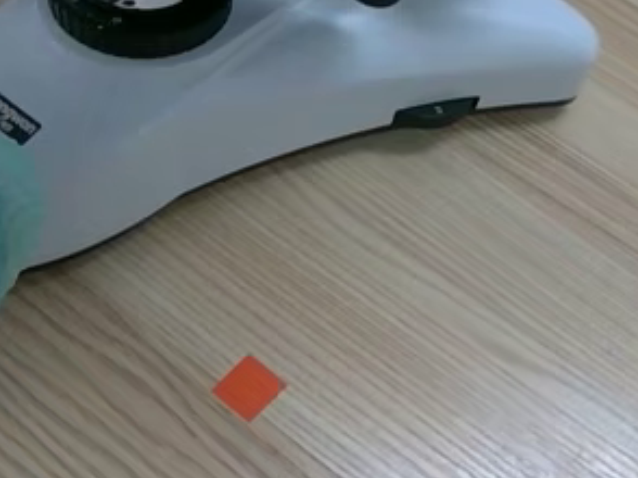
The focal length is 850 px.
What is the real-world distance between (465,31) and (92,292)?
188 millimetres

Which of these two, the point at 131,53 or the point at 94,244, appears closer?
the point at 131,53

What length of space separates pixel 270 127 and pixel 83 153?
74 millimetres

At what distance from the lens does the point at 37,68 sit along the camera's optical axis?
11.95 inches

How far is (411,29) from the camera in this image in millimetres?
356

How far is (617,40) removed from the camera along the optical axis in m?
0.45

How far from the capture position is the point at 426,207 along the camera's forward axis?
372mm

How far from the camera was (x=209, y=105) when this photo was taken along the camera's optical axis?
1.018 feet

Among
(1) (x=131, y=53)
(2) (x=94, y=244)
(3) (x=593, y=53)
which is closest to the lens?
(1) (x=131, y=53)

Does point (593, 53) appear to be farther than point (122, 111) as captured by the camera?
Yes

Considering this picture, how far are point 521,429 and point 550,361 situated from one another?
1.27 inches

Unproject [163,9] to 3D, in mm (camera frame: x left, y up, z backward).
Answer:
(53, 79, -298)

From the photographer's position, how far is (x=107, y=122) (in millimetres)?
298

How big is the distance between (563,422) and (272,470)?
112 mm

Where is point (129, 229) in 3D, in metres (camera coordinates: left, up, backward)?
(0.071, 0.004, -0.335)

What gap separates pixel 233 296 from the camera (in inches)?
13.33

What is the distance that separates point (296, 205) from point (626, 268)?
0.15 m

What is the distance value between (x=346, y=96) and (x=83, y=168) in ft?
0.36

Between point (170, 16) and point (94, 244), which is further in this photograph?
point (94, 244)

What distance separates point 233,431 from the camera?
311mm

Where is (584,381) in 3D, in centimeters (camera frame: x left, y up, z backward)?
(-10.7, -5.7, -33.5)

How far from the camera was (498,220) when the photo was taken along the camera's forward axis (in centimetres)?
37.3

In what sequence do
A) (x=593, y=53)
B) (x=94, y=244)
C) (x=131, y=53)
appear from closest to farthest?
(x=131, y=53) < (x=94, y=244) < (x=593, y=53)
